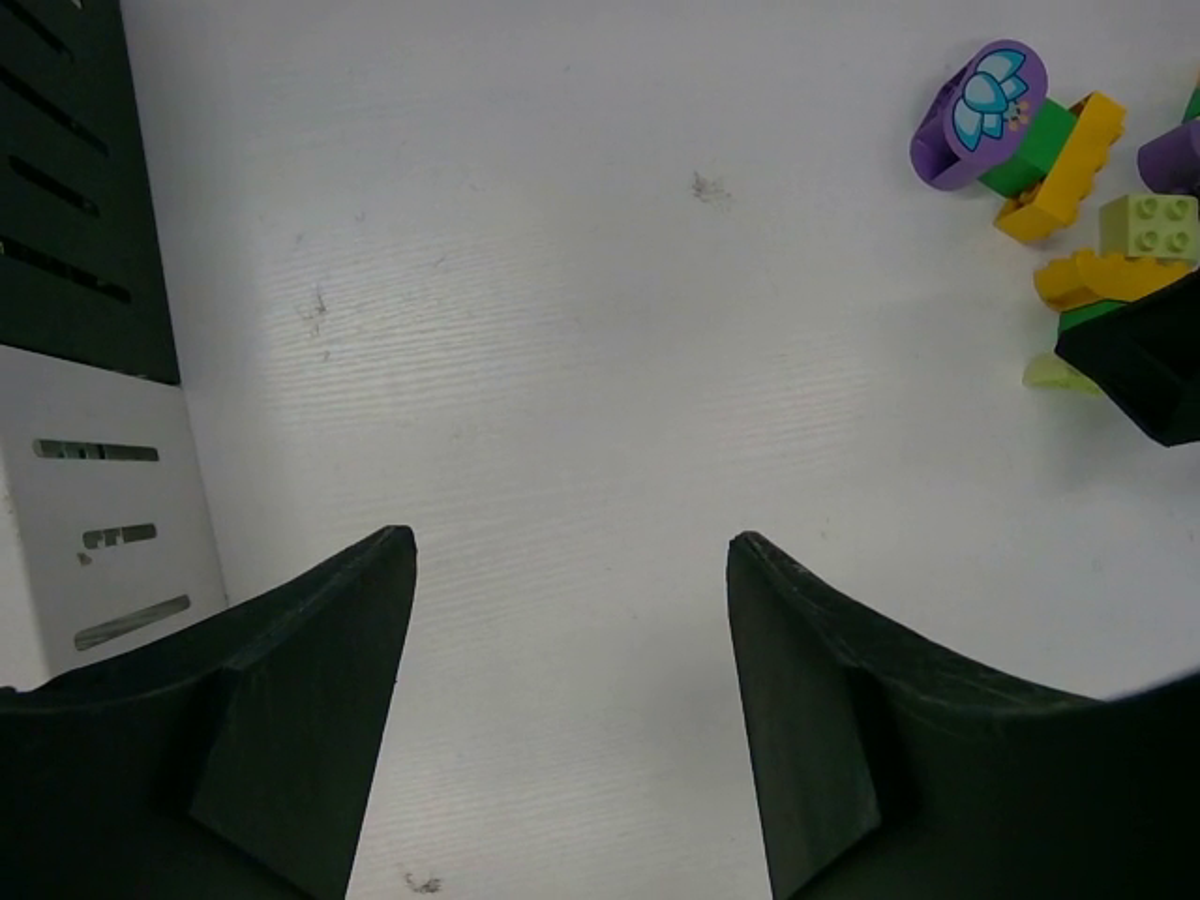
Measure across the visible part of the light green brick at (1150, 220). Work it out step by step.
Actual size ~ 3.0 cm
Edge pixels: (1148, 256), (1152, 196)
Size in pixels = sqrt((1152 - 1148)**2 + (256 - 196)**2) = 60 px
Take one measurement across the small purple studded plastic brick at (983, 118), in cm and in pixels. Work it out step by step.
Actual size ~ 4.5 cm
Edge pixels: (938, 92), (1021, 140)
Size in pixels = sqrt((1021 - 938)**2 + (140 - 92)**2) = 96 px
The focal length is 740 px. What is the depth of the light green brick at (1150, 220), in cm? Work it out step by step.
Depth = focal length * actual size / size in pixels = 740 * 3.0 / 60 = 37.0 cm
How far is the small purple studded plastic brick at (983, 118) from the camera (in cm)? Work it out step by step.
Depth = focal length * actual size / size in pixels = 740 * 4.5 / 96 = 34.7 cm
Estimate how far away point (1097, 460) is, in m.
0.367
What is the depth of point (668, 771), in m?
0.349
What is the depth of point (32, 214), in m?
0.246
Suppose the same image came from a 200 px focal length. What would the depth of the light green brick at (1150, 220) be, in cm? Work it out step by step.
Depth = focal length * actual size / size in pixels = 200 * 3.0 / 60 = 10.0 cm
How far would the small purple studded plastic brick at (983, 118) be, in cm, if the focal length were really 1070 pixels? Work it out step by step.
Depth = focal length * actual size / size in pixels = 1070 * 4.5 / 96 = 50.2 cm
